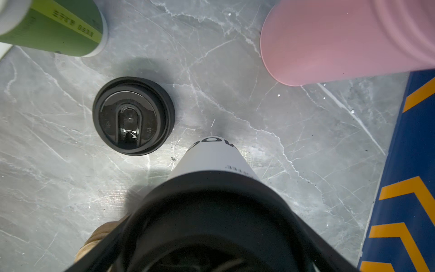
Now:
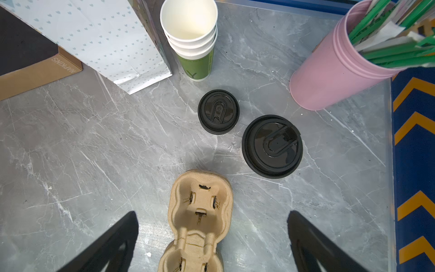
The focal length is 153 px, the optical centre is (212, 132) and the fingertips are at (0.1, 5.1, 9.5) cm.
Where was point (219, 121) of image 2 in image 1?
[134, 140]
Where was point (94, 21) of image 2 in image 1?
out of view
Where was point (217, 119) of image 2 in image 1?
[131, 137]
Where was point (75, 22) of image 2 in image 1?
out of view
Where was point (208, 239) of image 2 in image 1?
out of view
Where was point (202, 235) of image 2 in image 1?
out of view
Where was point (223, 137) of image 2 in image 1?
[157, 152]
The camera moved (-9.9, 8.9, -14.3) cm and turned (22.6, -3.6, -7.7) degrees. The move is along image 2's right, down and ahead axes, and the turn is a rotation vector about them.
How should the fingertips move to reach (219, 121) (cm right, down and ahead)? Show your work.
In image 1: (134, 140)
Lens distortion: small
With the camera's turn undone = (134, 140) rotated by (-22.6, 3.6, 7.7) degrees = (135, 193)
Shift in x = 135 − 219 = -84 px
Pixels from centre = 135 − 212 = -77 px
Depth = (focal length × move right − pixels from centre × move ahead) ÷ shift = (153 × (-9.9) − (-77) × (-14.3)) ÷ (-84) = (-1514.7 − 1101.1) ÷ (-84) = -2615.8 ÷ (-84) = 31.1 cm
Right of the camera = (x − centre x) × depth ÷ focal length = (219 − 212) × 31.1 ÷ 153 = 1.4 cm
Down from the camera = (y − centre y) × depth ÷ focal length = (121 − 132) × 31.1 ÷ 153 = -2.2 cm
Offset = (right, down, depth) − fingertips = (1.4, -2.2, 31.1) − (0.1, 5.1, 9.5) = (1.3, -7.3, 21.6) cm
Between the fingers? no
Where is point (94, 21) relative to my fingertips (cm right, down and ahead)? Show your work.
In image 1: out of view, so can't triangulate
Estimated depth ≈ 18.3 cm
Right of the camera ≈ -14.3 cm
Down from the camera ≈ -12.5 cm
Offset = (right, down, depth) − fingertips = (-14.3, -12.5, 18.3) − (0.1, 5.1, 9.5) = (-14.4, -17.6, 8.8) cm
Between the fingers? no
